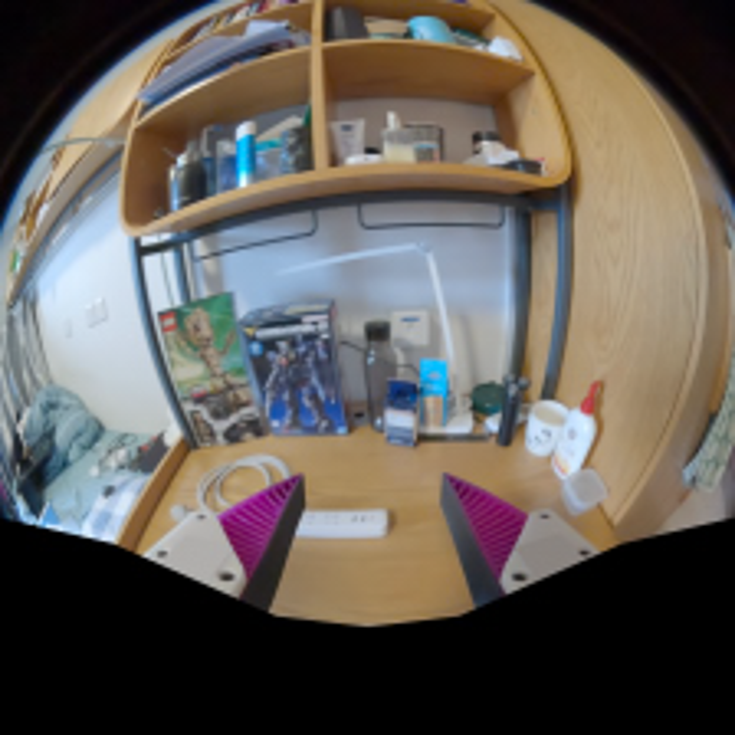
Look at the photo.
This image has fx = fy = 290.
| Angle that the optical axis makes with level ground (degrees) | 26 |
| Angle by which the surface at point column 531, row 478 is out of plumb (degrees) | 90 |
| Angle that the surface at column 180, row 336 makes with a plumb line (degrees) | 5 |
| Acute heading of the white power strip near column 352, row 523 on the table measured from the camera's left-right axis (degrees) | 0 |
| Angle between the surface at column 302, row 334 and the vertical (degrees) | 1 |
